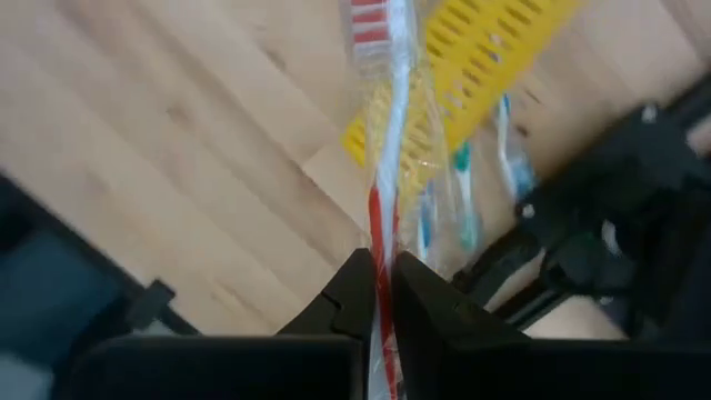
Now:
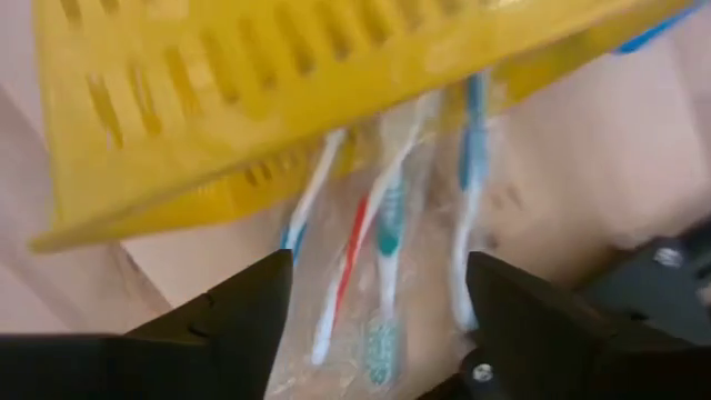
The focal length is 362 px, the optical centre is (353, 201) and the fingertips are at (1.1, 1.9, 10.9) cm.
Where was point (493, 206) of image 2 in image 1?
[520, 106]
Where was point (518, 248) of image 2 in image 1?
[546, 135]
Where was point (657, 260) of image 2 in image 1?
[643, 119]
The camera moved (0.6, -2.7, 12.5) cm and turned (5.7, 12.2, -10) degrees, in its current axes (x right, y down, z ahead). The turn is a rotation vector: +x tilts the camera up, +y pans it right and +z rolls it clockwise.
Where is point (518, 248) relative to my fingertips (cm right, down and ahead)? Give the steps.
Same point in image 1: (546, 135)
Lens distortion: small
Without the rotation = (546, 135) rotated by (-5.7, -12.2, 10) degrees = (460, 200)
Shift in x = 460 - 518 = -58 px
Pixels from centre = 460 - 353 = 107 px
Depth = (focal length × move right - pixels from centre × move ahead) / shift = (362 × 0.6 - 107 × 12.5) / (-58) = (217.2 - 1337.5) / (-58) = -1120.3 / (-58) = 19.3 cm
Right of the camera = (x - centre x) × depth / focal length = (518 - 353) × 19.3 / 362 = 8.8 cm
Down from the camera = (y - centre y) × depth / focal length = (248 - 201) × 19.3 / 362 = 2.5 cm
Offset = (right, down, depth) - fingertips = (8.8, 2.5, 19.3) - (1.1, 1.9, 10.9) = (7.7, 0.6, 8.4) cm
Would closing now pinch that exact spot? no
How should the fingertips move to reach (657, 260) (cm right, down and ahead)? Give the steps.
Same point in image 1: (643, 119)
Lens distortion: small
Without the rotation = (643, 119) rotated by (-5.7, -12.2, 10) degrees = (537, 202)
Shift in x = 537 - 657 = -120 px
Pixels from centre = 537 - 353 = 184 px
Depth = (focal length × move right - pixels from centre × move ahead) / shift = (362 × 0.6 - 184 × 12.5) / (-120) = (217.2 - 2300) / (-120) = -2082.8 / (-120) = 17.4 cm
Right of the camera ≈ 14.8 cm
Down from the camera ≈ 2.9 cm
Offset = (right, down, depth) - fingertips = (14.8, 2.9, 17.4) - (1.1, 1.9, 10.9) = (13.7, 1.0, 6.5) cm
Would closing now pinch that exact spot? no
